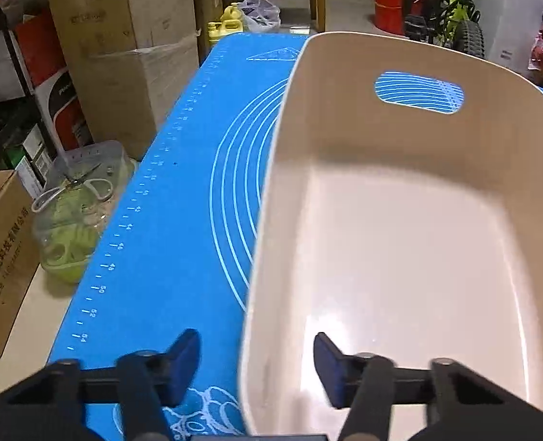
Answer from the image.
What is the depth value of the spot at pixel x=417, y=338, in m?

0.208 metres

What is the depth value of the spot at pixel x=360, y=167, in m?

0.319 metres

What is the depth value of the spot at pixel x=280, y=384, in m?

0.185 metres

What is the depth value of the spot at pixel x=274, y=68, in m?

0.468 metres

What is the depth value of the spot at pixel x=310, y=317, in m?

0.221 metres

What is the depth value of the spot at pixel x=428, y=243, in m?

0.262 metres

